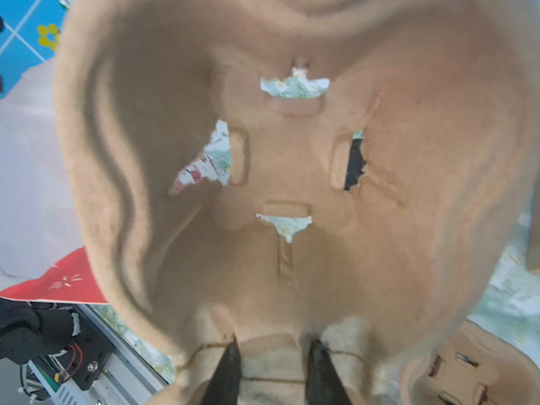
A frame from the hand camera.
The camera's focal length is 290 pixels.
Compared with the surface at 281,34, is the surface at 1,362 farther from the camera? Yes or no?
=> yes
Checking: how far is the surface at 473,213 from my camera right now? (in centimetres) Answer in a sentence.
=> The camera is 6.8 cm from the surface at 473,213.
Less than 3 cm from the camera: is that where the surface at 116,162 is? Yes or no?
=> no
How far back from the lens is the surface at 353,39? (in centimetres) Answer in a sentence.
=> The camera is 6.3 cm from the surface at 353,39.
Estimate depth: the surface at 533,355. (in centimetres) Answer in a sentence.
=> The depth is 30.7 cm.
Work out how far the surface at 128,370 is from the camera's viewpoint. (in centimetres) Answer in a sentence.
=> It's 44.3 cm away.
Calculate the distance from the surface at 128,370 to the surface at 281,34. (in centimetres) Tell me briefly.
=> 51.6 cm
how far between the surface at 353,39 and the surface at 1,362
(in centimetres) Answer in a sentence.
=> They're about 73.2 cm apart.
